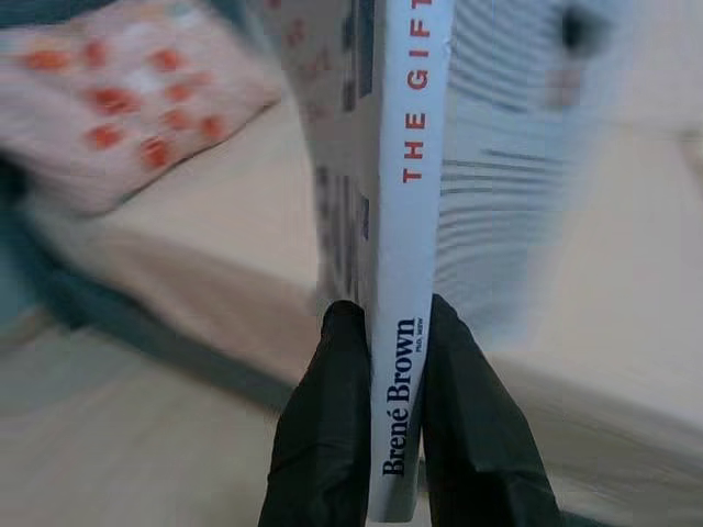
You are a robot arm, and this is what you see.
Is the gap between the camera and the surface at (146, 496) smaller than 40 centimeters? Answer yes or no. No.
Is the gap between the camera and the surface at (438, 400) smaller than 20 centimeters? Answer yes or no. Yes.
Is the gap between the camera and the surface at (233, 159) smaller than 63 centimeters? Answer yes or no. No.
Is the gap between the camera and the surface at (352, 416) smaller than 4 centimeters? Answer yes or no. No.
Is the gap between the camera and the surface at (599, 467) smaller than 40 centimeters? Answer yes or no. No.
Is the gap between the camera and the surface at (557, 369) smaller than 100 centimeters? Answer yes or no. Yes.
